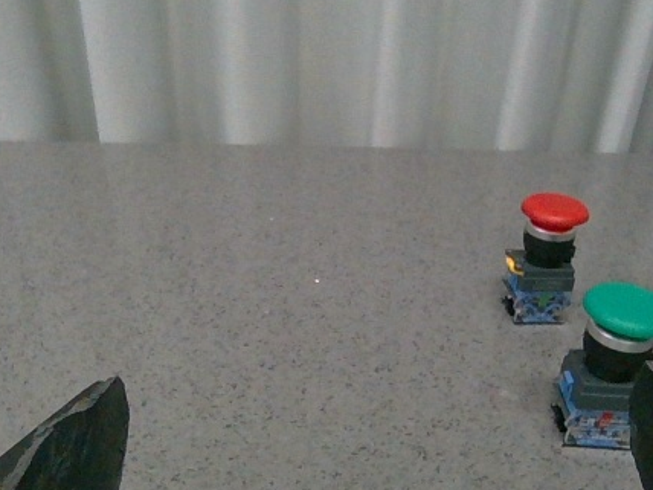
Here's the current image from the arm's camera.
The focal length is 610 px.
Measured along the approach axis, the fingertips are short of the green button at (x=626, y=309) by 6 inches.
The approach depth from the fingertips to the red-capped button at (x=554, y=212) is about 9 inches.
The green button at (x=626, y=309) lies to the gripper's right.
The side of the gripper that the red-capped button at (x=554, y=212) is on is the right.
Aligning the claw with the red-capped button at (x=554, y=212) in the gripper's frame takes 5 inches to the right and 3 inches down.
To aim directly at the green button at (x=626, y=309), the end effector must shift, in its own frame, down.
